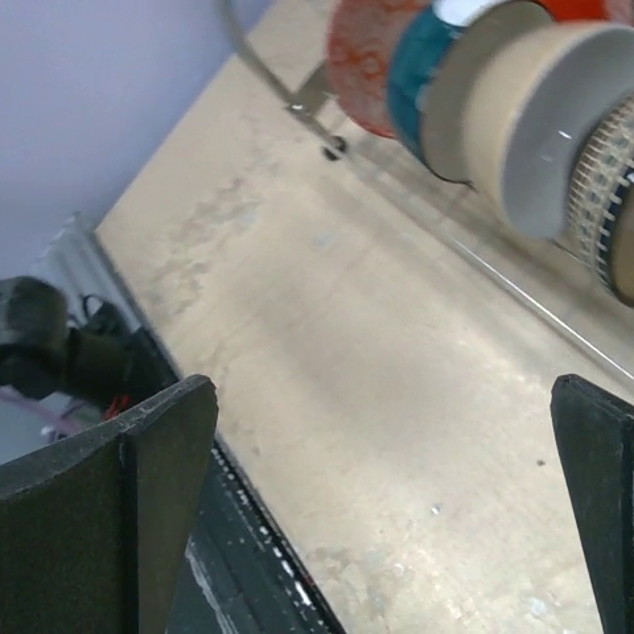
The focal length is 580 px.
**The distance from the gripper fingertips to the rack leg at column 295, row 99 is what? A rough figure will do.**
The straight-line distance between the gripper tips and the rack leg at column 295, row 99 is 39 cm.

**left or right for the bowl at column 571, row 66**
To bring the tool in line with the bowl at column 571, row 66, nudge it right.

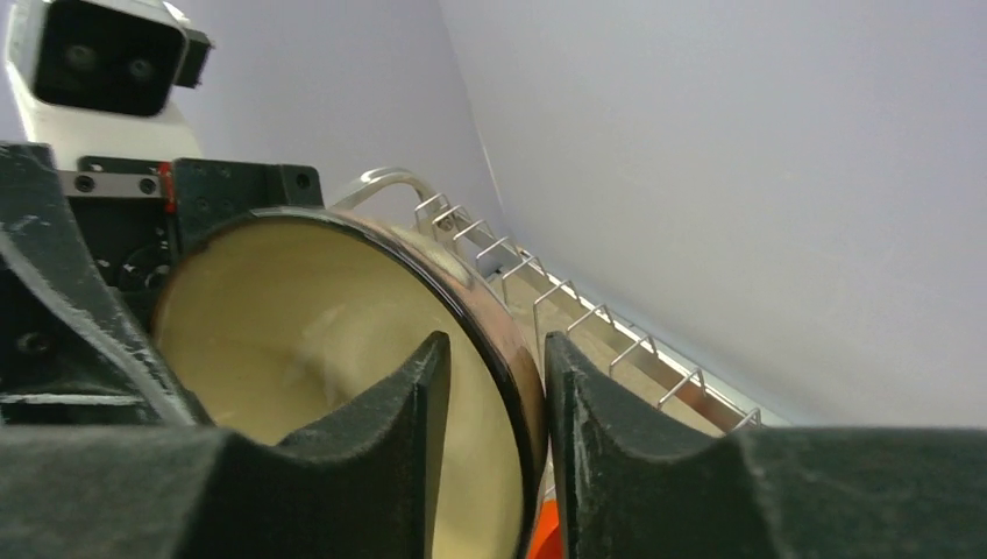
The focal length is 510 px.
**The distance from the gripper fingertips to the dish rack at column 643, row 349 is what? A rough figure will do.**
The straight-line distance between the gripper tips and the dish rack at column 643, row 349 is 14 cm.

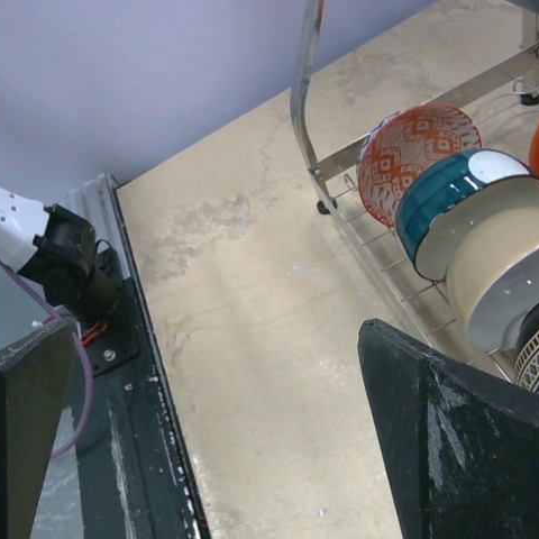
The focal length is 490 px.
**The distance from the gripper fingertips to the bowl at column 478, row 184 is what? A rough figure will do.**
The straight-line distance between the gripper tips and the bowl at column 478, row 184 is 28 cm.

